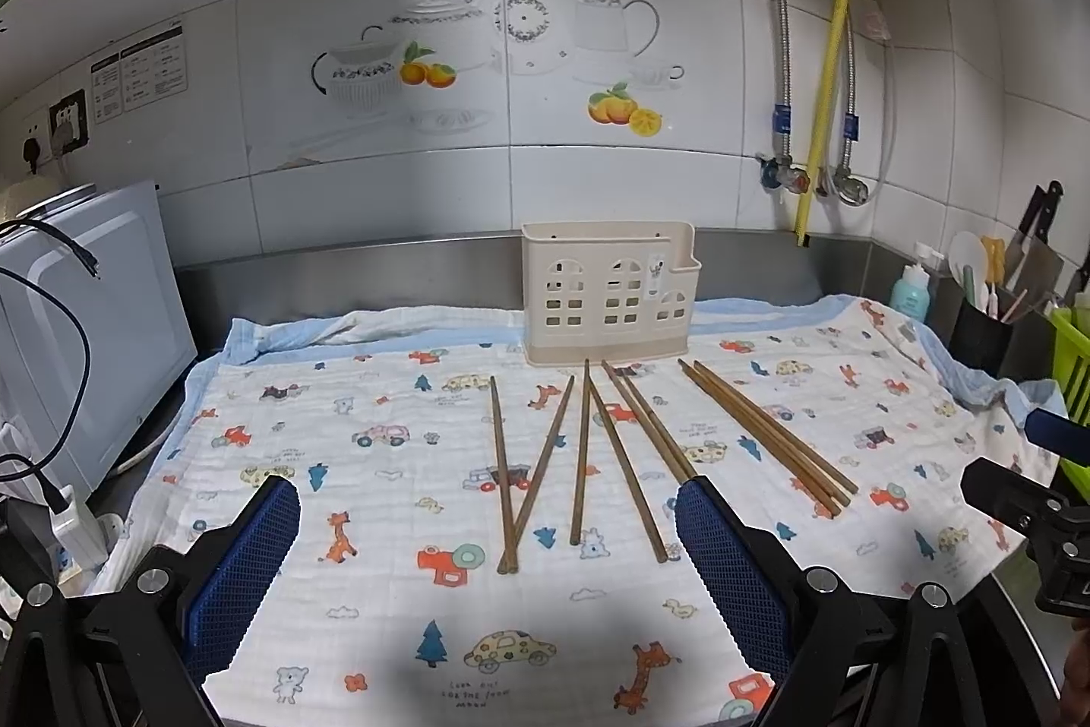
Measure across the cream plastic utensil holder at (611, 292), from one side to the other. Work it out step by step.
Actual size ≈ 15.3 cm
Edges: (611, 221), (612, 359)
Size in the image = sqrt((612 - 611)^2 + (359 - 221)^2) = 138 px
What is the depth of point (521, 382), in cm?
48.0
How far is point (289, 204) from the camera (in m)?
0.541
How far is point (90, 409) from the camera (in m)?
0.320
